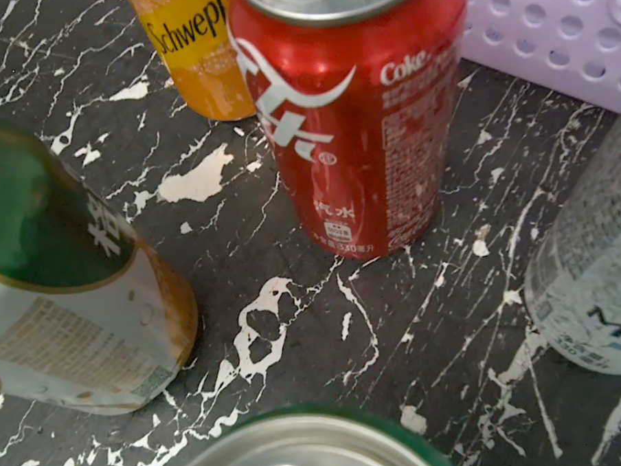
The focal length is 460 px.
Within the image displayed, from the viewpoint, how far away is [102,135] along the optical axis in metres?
0.26

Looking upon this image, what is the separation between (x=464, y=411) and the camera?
0.555 ft

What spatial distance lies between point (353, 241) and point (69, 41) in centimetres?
23.4

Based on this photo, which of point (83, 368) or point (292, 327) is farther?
point (292, 327)

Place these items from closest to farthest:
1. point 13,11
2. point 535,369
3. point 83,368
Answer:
1. point 83,368
2. point 535,369
3. point 13,11

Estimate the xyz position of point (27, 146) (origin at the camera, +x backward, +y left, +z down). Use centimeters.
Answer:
(-11.9, 7.1, -2.0)

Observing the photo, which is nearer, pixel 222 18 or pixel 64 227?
pixel 64 227

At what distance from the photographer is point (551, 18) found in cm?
19.2

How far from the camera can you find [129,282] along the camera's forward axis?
147mm

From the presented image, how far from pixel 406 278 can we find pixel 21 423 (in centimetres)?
17.7

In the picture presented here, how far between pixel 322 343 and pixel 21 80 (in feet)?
0.81

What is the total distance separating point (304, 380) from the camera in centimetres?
18.5

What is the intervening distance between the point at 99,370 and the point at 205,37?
5.10 inches

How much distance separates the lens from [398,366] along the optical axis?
0.593 ft

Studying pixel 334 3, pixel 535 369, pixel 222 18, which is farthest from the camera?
pixel 222 18

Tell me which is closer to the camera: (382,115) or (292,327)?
(382,115)

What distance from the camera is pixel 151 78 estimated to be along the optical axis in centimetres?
27.5

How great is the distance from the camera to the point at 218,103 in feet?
0.76

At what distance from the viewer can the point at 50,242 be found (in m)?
0.12

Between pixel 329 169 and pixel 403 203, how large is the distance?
0.04m

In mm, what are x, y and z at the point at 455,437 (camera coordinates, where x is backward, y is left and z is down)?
(-166, -54, 71)

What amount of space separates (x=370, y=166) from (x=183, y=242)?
0.385 ft

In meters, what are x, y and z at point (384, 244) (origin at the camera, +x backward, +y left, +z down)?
(-0.188, -0.030, 0.005)
